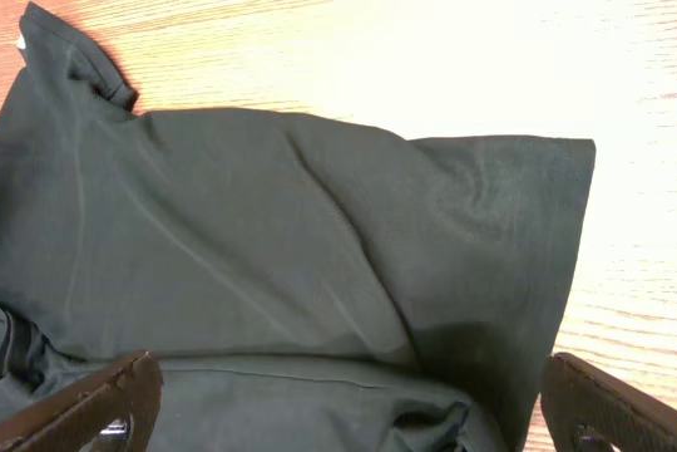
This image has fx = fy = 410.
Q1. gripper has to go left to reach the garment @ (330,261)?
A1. Yep

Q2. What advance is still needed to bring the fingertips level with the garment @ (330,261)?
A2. Approximately 18.6 cm

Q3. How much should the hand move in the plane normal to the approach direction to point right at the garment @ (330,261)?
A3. Left by 1.5 cm and down by 7.6 cm

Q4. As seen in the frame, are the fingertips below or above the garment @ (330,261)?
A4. Below

